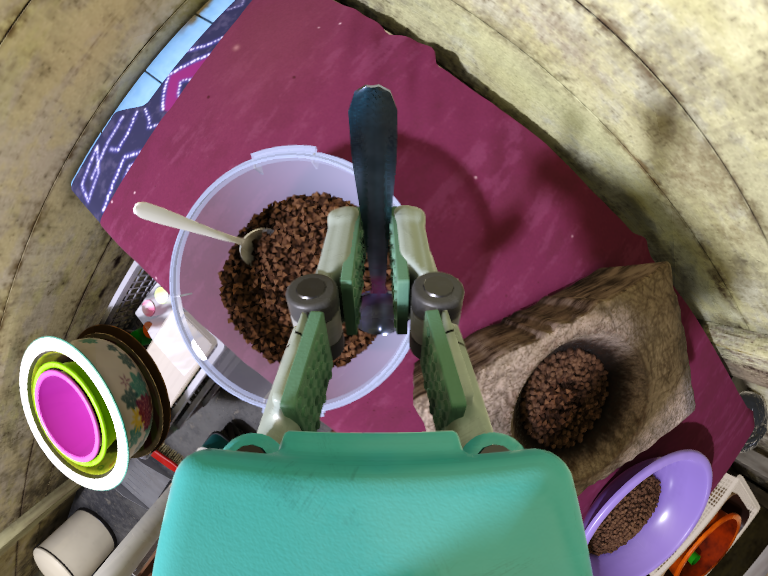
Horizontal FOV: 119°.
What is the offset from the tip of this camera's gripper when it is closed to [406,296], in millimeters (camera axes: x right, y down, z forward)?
(9, 15, -26)

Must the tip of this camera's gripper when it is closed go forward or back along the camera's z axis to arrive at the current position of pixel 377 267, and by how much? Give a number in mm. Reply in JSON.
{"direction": "forward", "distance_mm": 21}

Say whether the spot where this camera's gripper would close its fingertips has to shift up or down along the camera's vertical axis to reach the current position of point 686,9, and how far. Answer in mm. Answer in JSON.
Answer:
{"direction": "up", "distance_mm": 199}

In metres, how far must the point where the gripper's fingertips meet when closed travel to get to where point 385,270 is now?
0.03

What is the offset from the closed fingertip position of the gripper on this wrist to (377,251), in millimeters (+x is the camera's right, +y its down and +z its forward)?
(0, -2, 12)

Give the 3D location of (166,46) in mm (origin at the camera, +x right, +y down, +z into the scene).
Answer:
(-301, -335, 375)

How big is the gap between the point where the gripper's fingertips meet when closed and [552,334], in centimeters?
21.9

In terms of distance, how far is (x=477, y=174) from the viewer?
399mm

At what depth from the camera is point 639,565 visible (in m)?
0.40

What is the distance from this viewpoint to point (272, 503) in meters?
0.05

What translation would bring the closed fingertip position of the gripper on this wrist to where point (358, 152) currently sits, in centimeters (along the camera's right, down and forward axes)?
(-0.5, -2.9, -2.8)

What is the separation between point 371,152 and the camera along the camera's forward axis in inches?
4.24

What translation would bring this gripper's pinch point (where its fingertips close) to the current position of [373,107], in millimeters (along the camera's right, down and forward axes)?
(0, -37, -42)

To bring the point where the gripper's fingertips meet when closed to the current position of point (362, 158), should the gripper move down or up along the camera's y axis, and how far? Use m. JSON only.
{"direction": "up", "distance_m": 0.028}

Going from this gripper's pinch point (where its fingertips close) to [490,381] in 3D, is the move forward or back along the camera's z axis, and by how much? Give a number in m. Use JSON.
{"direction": "forward", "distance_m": 0.156}

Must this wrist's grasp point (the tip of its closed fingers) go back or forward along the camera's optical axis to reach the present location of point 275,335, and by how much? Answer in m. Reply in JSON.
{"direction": "forward", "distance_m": 0.217}

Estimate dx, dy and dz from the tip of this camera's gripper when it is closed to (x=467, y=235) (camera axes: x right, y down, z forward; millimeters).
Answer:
(96, -46, 269)

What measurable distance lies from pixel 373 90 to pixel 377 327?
6.56 inches
